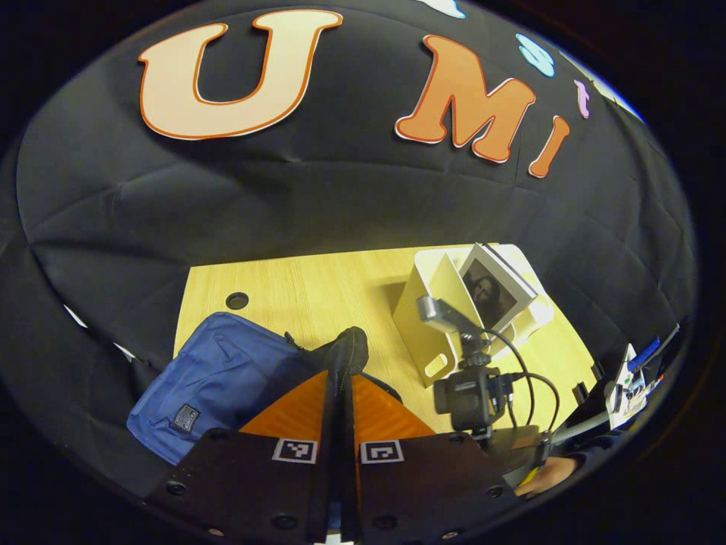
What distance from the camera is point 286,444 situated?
59 mm

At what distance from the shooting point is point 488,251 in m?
0.442

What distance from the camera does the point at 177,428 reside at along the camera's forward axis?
19.5 cm

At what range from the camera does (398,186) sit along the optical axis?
1.761 feet

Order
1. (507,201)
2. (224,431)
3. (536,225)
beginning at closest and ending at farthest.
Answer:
(224,431)
(507,201)
(536,225)

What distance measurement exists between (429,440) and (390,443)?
14 millimetres

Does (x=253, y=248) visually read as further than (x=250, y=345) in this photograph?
Yes

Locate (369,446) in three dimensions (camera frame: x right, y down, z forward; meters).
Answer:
(0.005, 0.068, 0.063)

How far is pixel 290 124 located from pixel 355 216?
0.308 m

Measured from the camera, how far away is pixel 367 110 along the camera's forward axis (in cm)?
33.6

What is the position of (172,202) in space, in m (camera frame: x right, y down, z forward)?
(-0.379, -0.169, 0.360)

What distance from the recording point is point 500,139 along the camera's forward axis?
18.02 inches

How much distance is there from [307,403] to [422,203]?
24.25 inches

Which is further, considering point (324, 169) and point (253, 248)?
point (253, 248)

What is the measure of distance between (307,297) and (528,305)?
0.497 meters

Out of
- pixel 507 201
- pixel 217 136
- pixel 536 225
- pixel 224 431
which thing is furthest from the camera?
pixel 536 225

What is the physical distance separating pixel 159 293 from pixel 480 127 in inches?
38.19

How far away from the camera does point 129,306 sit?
1.436ft

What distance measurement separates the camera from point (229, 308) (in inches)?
20.48

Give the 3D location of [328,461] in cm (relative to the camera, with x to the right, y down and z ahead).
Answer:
(-0.9, 7.3, 5.8)

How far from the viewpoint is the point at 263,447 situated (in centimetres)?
5.5

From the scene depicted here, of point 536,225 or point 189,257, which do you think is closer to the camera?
point 189,257

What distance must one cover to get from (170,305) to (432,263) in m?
0.747
